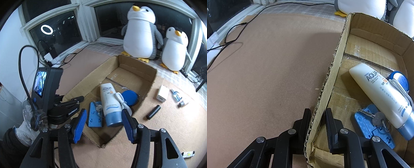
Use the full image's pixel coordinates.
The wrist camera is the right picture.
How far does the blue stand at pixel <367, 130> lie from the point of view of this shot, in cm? 10.7cm.
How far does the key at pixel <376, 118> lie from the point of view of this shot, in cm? 11.1cm.
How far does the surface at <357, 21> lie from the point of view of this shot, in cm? 18.4cm.
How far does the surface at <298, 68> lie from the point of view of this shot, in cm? 17.0cm.
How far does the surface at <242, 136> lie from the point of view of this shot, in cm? 11.6cm.
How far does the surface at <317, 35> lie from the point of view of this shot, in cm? 21.5cm.
